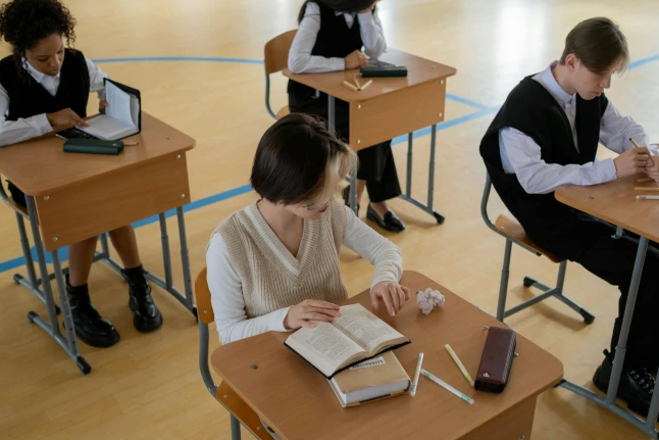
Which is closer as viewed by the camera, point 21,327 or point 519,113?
point 519,113

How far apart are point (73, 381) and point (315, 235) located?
1383mm

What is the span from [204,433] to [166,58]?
4.35m

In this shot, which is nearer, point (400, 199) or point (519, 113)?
point (519, 113)

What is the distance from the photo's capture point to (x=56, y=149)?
287 centimetres

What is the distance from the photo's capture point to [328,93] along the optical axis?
136 inches

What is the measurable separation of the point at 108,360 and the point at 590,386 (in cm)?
184

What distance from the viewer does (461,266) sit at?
3.59 m

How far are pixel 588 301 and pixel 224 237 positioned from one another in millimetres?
2006

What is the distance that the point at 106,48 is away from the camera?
6629 mm

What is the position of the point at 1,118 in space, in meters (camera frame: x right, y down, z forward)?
(-1.22, -0.38, 2.88)

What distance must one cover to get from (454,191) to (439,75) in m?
0.84

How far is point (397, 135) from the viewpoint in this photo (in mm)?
3648

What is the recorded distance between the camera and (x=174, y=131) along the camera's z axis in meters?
3.07

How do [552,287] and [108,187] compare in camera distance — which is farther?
[552,287]

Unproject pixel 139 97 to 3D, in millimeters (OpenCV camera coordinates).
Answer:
(-735, -473, 2987)

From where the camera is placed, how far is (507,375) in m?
1.70

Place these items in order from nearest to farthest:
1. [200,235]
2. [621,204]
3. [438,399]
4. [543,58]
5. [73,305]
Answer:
[438,399] → [621,204] → [73,305] → [200,235] → [543,58]

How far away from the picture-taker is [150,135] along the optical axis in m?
3.02

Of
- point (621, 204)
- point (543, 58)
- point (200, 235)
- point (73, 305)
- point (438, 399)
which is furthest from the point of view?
point (543, 58)

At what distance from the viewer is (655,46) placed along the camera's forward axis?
260 inches

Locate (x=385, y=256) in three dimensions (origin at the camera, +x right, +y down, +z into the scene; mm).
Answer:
(155, 103, 2153)

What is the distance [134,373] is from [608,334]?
1895 mm
